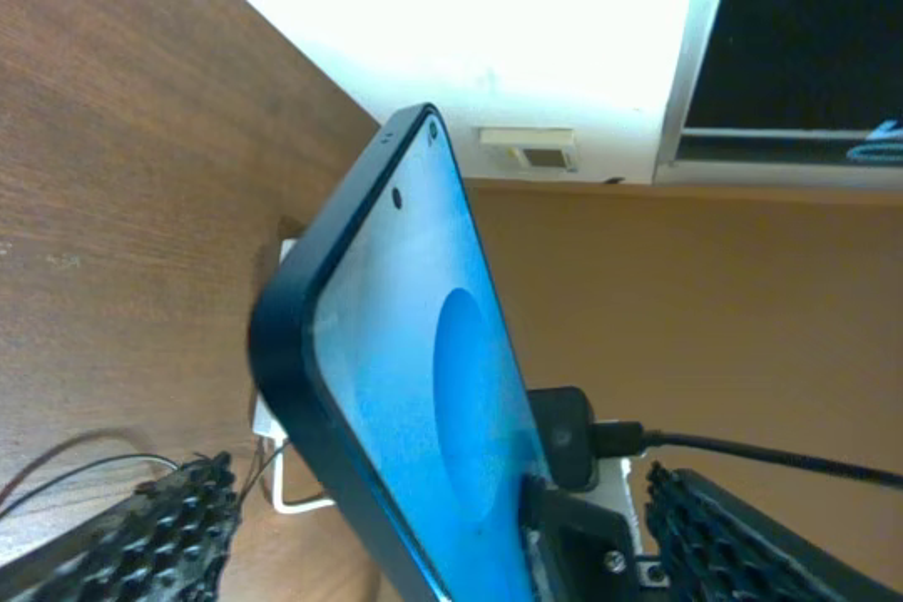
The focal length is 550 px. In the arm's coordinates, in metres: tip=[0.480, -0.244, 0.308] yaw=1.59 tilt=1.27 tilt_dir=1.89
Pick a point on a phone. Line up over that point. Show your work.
Phone: pixel (387, 368)
Going straight down, the gripper lands at: (446, 493)
Offset right in the picture ≈ -0.020 m
Offset up in the picture ≈ 0.028 m
Picture right, in the arm's axes = (cos(yaw), sin(yaw)) = (cos(1.59), sin(1.59)) = (-0.019, 1.000)
Picture up, in the arm's axes = (-sin(yaw), cos(yaw)) = (-1.000, -0.019)
Move = offset right * picture right + offset up * picture up = -0.020 * (-0.019, 1.000) + 0.028 * (-1.000, -0.019) = (-0.028, -0.021) m
New position = tip + move = (0.480, -0.244) + (-0.028, -0.021) = (0.452, -0.265) m
Length of the move = sqrt((-0.028)^2 + (-0.021)^2) = 0.035 m
Lined up already (within 0.02 m)? 0.035 >= 0.02, so no
